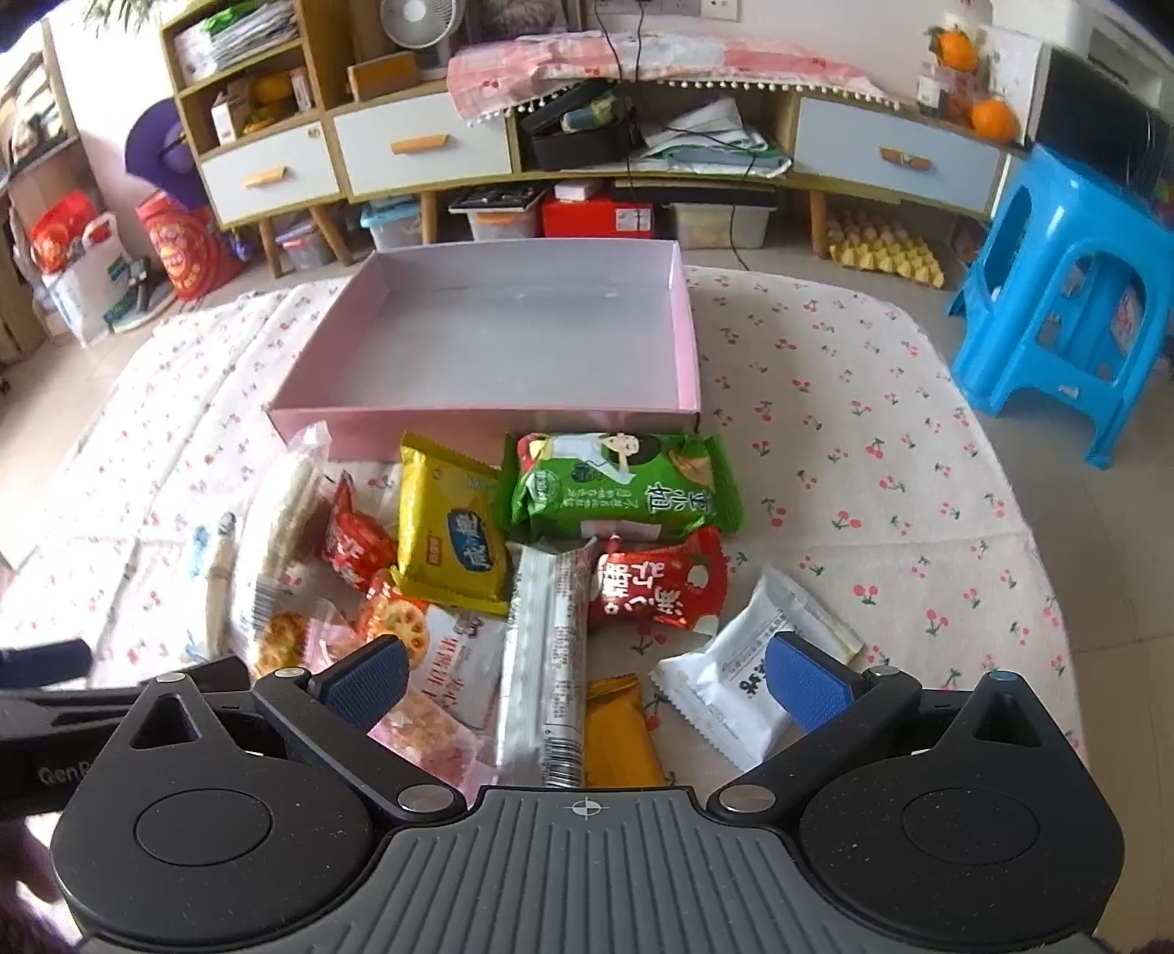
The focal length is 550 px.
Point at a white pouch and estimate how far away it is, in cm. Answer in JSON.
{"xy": [749, 676], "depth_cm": 21.9}
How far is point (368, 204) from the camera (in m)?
1.057
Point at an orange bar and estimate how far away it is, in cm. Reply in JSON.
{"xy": [621, 727], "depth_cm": 21.5}
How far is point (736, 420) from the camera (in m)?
0.330
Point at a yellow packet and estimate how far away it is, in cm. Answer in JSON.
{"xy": [452, 539], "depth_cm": 24.6}
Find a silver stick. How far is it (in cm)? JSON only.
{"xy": [547, 654], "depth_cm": 21.5}
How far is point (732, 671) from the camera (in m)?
0.220
